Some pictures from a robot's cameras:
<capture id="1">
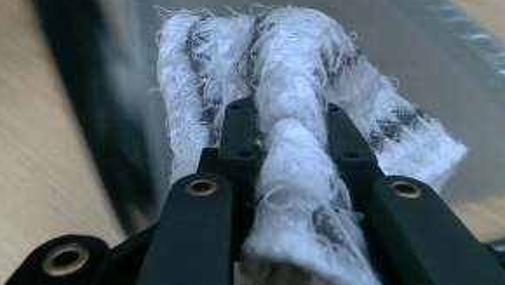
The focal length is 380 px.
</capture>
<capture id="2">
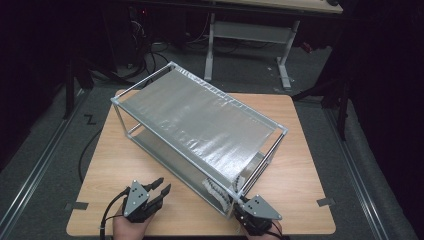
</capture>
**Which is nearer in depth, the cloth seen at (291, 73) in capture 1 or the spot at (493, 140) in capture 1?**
The cloth seen at (291, 73) in capture 1.

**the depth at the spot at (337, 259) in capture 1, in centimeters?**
Approx. 6.6 centimetres.

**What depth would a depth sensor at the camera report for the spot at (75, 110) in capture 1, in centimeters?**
Approx. 20.7 centimetres.

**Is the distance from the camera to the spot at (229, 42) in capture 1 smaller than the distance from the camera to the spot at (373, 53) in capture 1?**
Yes.

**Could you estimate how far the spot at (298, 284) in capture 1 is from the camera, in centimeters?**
Approx. 7.0 centimetres.

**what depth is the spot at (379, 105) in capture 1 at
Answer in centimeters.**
Approx. 14.7 centimetres.

